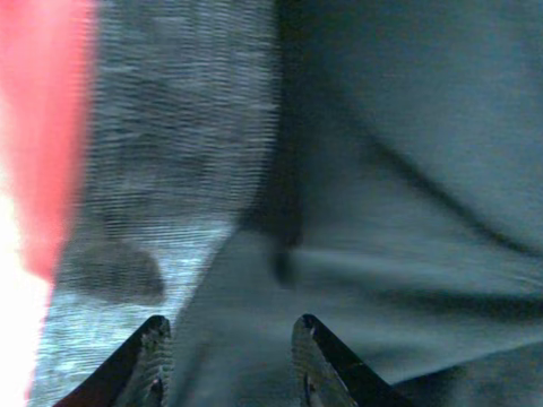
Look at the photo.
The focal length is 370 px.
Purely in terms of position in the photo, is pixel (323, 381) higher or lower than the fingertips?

Lower.

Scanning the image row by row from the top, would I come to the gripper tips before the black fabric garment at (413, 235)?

No.

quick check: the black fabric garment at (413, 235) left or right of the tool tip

Right.

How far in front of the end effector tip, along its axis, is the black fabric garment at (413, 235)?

About 3.3 centimetres.

